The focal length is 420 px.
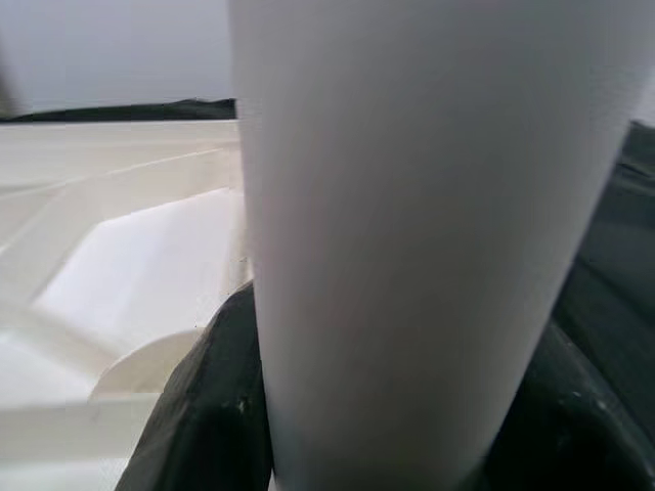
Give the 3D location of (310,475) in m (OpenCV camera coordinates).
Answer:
(-0.002, 0.034, 0.060)

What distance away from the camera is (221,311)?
2.73 inches

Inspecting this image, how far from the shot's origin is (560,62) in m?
0.04

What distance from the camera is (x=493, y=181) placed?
5.0 centimetres

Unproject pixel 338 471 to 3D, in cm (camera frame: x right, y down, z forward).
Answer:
(0.2, 3.3, 5.8)

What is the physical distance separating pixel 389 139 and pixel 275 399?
39mm

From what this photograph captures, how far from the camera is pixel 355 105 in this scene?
1.83 inches

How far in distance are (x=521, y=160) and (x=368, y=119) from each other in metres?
0.02

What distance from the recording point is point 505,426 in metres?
0.06

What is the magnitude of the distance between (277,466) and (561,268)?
5.1 cm

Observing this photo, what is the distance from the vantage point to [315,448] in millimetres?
58

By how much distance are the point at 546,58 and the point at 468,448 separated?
1.96 inches

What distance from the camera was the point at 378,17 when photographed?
0.04 metres

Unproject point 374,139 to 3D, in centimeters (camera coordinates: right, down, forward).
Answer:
(0.5, -1.2, 4.7)

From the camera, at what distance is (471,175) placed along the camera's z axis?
4.9 centimetres

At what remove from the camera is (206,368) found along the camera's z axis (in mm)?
59

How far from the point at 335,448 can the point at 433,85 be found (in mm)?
48
